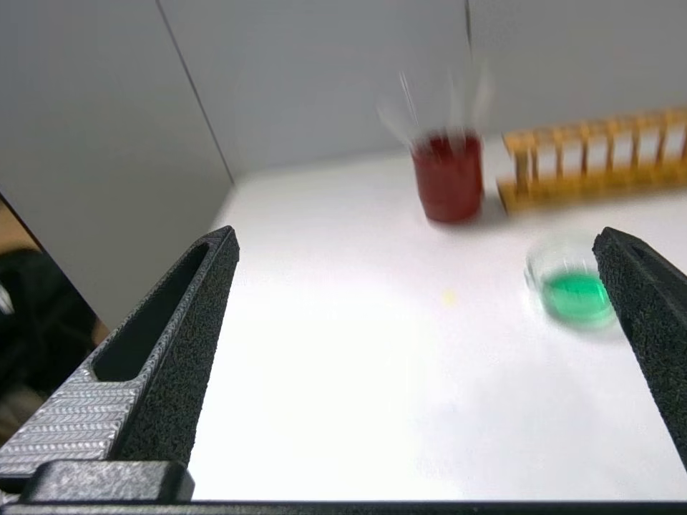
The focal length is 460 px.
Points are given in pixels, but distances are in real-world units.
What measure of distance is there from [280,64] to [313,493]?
22.10 inches

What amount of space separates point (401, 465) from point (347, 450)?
44mm

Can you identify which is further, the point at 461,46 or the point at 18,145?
the point at 18,145

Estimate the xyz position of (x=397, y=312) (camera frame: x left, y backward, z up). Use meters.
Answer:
(-0.054, -0.453, -0.055)

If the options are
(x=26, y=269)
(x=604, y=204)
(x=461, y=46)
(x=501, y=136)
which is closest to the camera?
(x=604, y=204)

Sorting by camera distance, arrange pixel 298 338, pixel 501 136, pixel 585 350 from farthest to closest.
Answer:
pixel 501 136 > pixel 298 338 > pixel 585 350

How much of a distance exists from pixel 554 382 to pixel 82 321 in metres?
1.220

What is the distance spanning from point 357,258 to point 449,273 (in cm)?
11.2

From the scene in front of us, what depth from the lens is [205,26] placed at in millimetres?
645

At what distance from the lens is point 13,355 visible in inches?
44.39

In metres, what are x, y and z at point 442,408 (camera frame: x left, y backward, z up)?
(-0.078, -0.359, -0.119)

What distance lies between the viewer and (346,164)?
28.89 inches

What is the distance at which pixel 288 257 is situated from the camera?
0.571 m

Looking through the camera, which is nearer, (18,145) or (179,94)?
(179,94)

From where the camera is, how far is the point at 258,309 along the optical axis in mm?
509

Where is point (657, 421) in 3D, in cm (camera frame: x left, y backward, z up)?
(-22.1, -30.7, -11.6)

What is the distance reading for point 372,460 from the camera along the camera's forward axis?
341mm

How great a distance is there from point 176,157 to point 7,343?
73.2 cm

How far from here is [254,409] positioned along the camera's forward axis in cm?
40.6

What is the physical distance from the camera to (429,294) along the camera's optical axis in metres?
0.462

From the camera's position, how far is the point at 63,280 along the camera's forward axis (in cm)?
121.1

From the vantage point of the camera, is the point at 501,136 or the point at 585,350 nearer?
the point at 585,350

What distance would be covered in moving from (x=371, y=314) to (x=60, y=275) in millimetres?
1044
